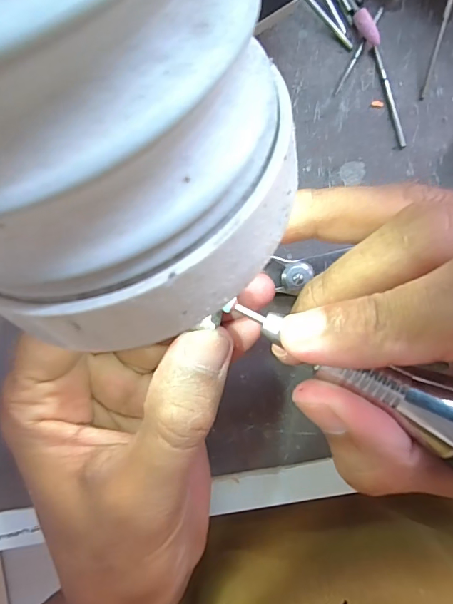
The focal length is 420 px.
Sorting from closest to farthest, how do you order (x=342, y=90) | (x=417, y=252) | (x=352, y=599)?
1. (x=417, y=252)
2. (x=342, y=90)
3. (x=352, y=599)

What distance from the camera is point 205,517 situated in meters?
0.173

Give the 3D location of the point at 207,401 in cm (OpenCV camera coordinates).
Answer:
(-0.5, 2.7, 11.6)

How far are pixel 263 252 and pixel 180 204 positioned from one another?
1.9 centimetres

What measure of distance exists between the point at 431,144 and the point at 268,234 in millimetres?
160

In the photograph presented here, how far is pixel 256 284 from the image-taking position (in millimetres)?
120

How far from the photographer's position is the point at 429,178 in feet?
0.618

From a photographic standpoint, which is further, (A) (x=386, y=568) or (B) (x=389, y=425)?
(A) (x=386, y=568)

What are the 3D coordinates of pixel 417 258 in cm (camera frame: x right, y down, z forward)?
(4.1, -0.9, 9.3)

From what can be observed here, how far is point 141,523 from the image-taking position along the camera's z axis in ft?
0.382

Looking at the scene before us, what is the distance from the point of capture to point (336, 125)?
0.609 feet

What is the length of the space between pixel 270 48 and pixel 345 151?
54 mm

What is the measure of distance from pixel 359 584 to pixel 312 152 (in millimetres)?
212

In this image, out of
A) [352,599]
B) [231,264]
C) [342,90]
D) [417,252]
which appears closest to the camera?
[231,264]

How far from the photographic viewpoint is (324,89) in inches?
7.25

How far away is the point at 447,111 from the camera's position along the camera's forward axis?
7.38 inches

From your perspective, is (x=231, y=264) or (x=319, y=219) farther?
(x=319, y=219)

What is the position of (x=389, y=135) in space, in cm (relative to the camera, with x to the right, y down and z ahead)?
(7.1, -7.3, 18.8)

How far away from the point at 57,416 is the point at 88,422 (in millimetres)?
14

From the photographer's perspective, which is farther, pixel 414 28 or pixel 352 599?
pixel 352 599

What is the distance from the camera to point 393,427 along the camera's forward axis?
103 millimetres

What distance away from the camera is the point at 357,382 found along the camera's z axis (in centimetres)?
10.6

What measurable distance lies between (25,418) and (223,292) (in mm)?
100
